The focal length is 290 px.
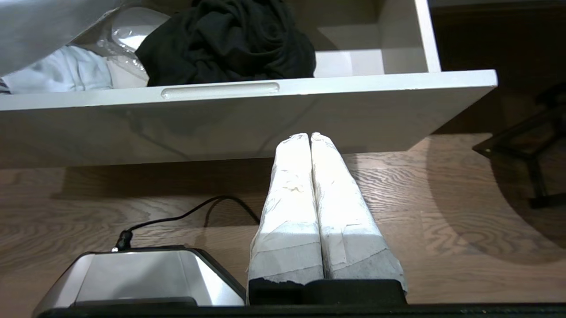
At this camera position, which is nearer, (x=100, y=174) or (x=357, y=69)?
(x=357, y=69)

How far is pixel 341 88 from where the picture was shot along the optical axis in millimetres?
287

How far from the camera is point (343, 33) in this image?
0.54m

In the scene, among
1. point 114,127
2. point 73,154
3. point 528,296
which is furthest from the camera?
point 528,296

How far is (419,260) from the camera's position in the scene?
2.586 ft

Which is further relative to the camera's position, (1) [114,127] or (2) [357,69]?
(2) [357,69]

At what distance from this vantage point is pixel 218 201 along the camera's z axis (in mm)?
861

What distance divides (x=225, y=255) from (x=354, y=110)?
0.64 metres

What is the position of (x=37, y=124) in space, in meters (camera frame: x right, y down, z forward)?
(-0.295, -0.045, 0.335)

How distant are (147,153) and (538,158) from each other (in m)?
1.07

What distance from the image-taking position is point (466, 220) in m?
0.81

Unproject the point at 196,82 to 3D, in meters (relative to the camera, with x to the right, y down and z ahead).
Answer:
(-0.128, -0.115, 0.411)

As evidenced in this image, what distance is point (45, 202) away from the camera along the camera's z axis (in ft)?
2.91

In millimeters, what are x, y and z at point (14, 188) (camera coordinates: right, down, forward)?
(-863, 86, 900)

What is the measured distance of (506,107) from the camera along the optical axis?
34.76 inches

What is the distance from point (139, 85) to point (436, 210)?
81.6 cm

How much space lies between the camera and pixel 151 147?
447 mm

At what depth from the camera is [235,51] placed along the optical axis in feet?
1.25

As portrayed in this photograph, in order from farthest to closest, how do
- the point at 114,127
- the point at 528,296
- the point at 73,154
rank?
the point at 528,296, the point at 73,154, the point at 114,127

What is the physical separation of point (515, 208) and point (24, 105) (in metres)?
1.12

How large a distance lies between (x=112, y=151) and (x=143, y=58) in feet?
0.52

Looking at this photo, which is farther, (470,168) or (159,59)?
(470,168)

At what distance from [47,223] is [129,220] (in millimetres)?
258
